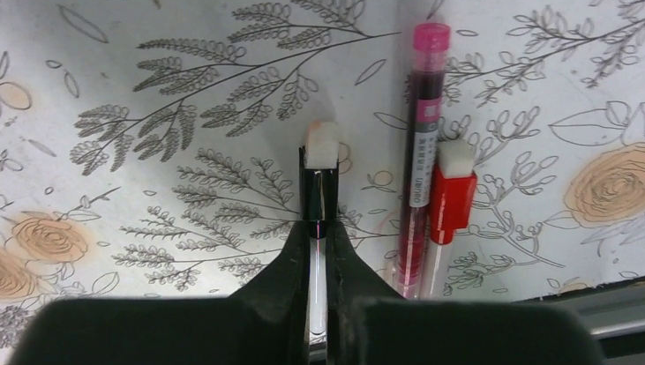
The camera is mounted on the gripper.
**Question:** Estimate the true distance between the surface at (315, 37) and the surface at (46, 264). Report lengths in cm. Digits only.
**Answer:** 14.9

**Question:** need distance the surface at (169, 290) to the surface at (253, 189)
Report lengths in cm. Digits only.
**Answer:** 7.4

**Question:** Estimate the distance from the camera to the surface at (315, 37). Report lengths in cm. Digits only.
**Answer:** 10.4

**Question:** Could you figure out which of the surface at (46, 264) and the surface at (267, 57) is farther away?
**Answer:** surface at (46, 264)

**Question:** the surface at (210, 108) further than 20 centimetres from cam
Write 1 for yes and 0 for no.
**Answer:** 0

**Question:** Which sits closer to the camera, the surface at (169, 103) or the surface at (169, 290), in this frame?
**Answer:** surface at (169, 103)

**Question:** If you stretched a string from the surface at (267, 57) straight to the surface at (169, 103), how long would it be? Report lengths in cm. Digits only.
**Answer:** 3.4

